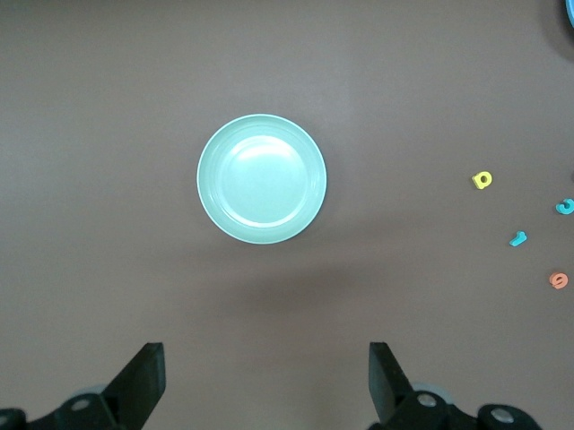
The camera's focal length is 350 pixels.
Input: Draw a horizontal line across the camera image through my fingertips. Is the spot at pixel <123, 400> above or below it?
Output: Below
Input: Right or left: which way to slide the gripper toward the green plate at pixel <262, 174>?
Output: Left
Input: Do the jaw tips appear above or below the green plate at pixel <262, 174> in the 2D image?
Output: Below
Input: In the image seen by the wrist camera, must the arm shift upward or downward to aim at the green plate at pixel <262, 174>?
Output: Up
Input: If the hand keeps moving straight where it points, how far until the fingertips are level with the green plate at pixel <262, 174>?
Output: 39.2 cm
